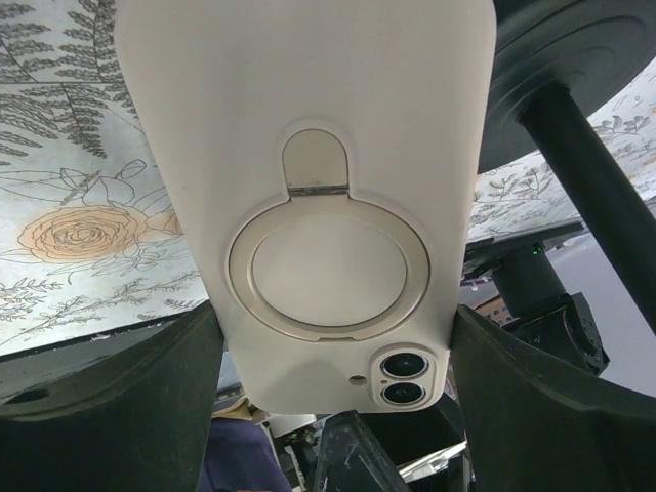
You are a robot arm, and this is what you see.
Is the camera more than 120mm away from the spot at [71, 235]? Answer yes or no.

yes

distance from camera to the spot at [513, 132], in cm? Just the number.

17.1

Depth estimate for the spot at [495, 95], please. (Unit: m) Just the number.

0.142

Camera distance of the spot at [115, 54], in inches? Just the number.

4.0

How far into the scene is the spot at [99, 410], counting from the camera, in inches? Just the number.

2.7

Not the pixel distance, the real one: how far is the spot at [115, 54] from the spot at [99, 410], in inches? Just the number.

3.0

